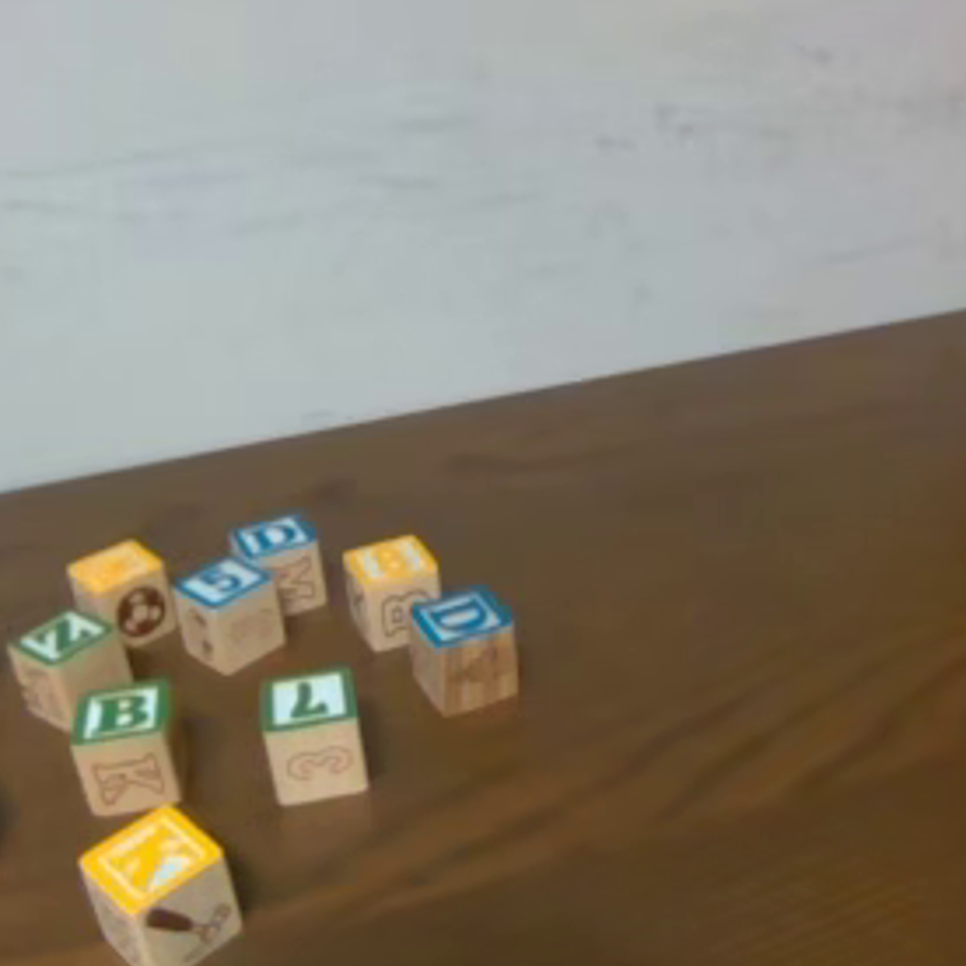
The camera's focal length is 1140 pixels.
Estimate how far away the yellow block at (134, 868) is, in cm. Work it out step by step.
Real size ≈ 2.8 cm
Edges: (102, 889), (194, 831)
Size in pixels = √((194 − 102)² + (889 − 831)²) = 109 px
Distance = focal length × real size ÷ size in pixels = 1140 × 2.8 ÷ 109 = 29.3 cm
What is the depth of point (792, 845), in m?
0.33
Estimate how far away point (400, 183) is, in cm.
58.7
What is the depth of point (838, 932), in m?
0.30
